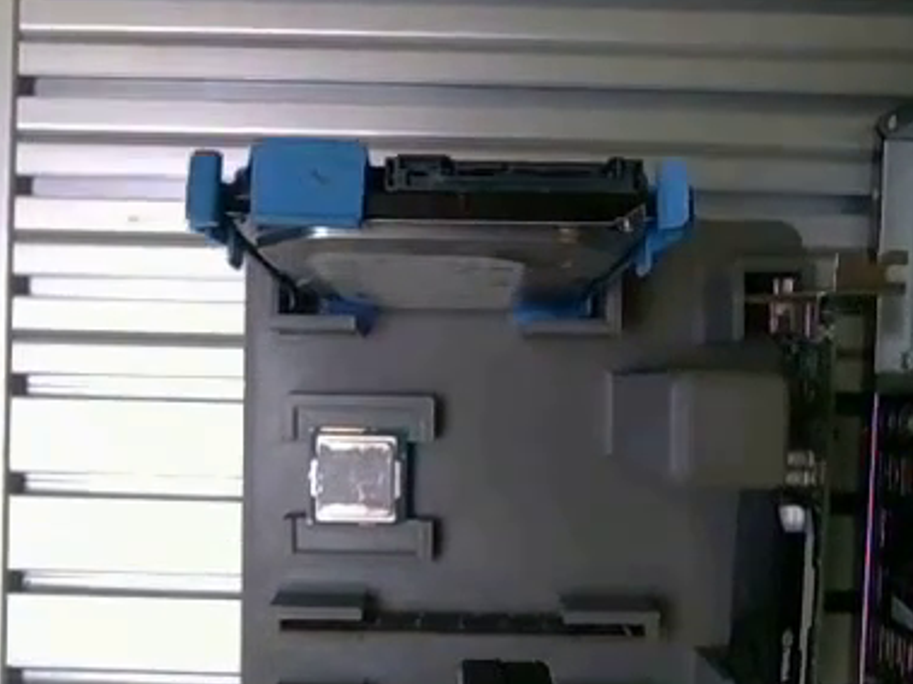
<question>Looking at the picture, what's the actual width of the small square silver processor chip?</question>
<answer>0.033 meters.</answer>
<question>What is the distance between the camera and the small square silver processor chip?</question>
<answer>0.359 meters.</answer>
